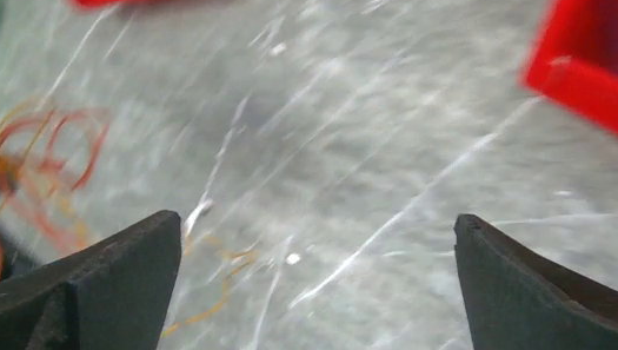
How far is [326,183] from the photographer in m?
0.334

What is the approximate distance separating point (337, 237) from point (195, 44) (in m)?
0.180

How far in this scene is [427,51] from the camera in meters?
0.304

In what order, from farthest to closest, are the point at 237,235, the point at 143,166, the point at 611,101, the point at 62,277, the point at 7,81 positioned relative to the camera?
the point at 7,81, the point at 143,166, the point at 237,235, the point at 611,101, the point at 62,277

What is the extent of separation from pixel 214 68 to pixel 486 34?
0.192 m

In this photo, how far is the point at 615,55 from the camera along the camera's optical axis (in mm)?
257

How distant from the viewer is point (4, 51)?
19.05 inches

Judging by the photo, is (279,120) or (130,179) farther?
(130,179)

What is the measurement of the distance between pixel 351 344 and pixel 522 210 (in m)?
0.136

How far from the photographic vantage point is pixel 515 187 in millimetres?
282

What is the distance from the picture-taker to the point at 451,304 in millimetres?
298

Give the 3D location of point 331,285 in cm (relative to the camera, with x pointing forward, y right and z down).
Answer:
(33.3, 1.5, 7.1)

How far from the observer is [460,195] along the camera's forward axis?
29.6 cm

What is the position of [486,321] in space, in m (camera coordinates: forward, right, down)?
(0.117, 0.041, 0.034)

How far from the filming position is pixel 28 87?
46.8 cm

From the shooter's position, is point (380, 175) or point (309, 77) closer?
point (380, 175)

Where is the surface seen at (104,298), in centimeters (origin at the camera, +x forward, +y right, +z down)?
(10.4, -4.0, 2.4)

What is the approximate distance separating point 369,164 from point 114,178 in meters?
0.218

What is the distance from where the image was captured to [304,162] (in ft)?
1.121

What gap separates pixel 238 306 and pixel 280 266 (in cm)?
4.6

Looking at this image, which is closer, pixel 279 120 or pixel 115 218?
pixel 279 120

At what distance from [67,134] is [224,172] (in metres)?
0.166

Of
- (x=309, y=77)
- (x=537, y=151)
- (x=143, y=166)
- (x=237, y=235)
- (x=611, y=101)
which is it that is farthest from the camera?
(x=143, y=166)
